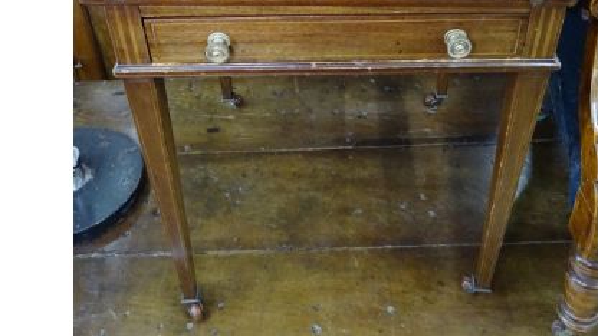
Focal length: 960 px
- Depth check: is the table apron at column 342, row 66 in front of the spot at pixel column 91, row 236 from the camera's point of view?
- yes
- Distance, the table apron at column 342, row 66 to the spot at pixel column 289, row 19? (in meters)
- approx. 0.085 meters
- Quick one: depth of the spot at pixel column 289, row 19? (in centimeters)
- approx. 105.9 centimeters
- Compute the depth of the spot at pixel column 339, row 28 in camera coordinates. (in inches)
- approx. 42.0 inches
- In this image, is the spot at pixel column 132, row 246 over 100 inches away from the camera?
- no
